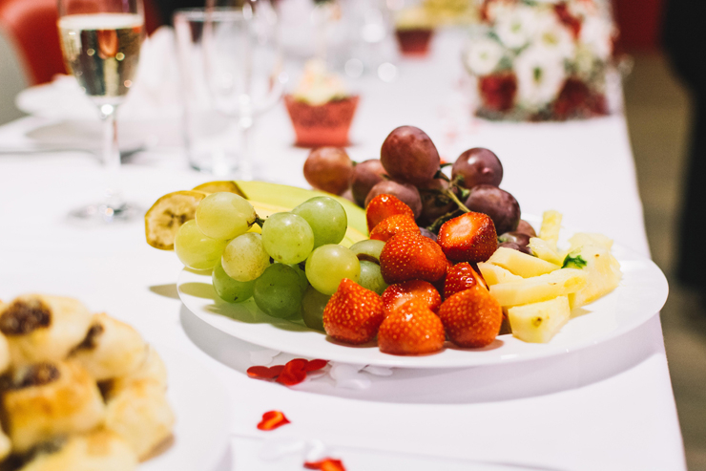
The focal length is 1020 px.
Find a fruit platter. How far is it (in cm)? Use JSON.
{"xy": [398, 264], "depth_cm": 54.3}
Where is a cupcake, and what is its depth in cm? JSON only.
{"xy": [321, 108], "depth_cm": 103.3}
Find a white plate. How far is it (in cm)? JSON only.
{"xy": [506, 348], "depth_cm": 51.3}
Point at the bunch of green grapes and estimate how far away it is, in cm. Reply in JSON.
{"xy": [278, 255], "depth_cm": 55.1}
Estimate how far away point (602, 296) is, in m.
0.571
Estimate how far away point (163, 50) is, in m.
1.040
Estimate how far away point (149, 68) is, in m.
1.019
